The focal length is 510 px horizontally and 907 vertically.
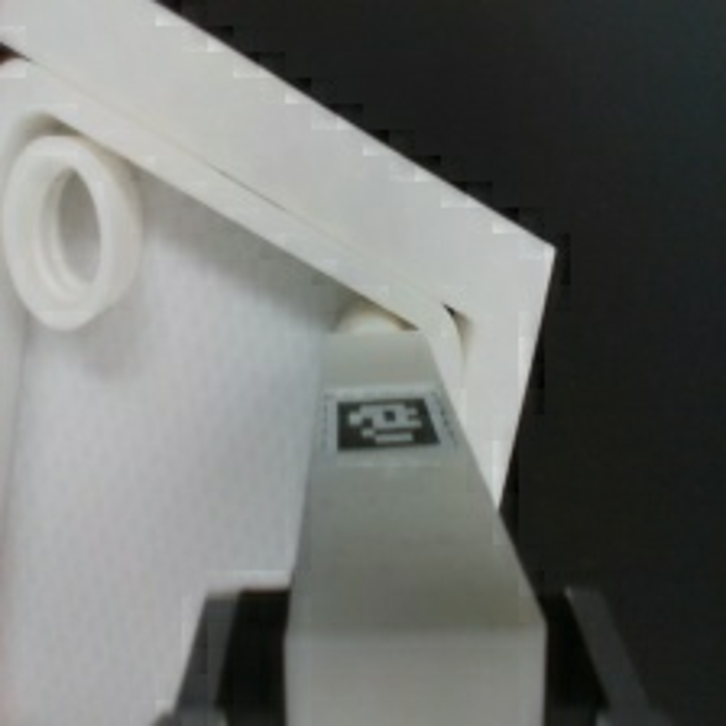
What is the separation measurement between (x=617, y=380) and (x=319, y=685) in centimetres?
16.8

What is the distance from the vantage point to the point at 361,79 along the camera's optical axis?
17.7 centimetres

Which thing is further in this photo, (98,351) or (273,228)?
(98,351)

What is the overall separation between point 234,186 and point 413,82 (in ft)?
0.217

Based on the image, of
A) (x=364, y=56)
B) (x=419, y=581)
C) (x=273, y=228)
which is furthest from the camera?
(x=364, y=56)

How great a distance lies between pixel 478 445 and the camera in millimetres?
165

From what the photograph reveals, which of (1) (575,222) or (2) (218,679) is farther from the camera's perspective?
(1) (575,222)

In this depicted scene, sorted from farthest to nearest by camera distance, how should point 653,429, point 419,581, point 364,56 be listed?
point 653,429
point 364,56
point 419,581

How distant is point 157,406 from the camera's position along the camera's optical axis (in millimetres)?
184

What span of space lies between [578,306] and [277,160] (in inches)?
4.48

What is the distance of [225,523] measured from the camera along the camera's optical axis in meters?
0.190

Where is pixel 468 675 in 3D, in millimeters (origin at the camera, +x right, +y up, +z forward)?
(12, -21, 61)

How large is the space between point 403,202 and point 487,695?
4.15 inches

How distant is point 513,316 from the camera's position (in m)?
0.161

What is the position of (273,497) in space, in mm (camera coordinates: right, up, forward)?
(-35, -29, 190)

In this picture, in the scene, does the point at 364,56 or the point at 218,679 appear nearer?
the point at 218,679

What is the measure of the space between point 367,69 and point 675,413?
138mm

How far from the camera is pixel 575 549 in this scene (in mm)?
204

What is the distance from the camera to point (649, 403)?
0.196m

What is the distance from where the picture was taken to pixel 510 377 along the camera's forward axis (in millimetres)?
163

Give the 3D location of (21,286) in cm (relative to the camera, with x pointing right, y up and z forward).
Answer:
(-10.1, 1.2, 15.0)

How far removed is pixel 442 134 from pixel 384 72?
2.4 cm

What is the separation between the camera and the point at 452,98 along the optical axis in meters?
0.179
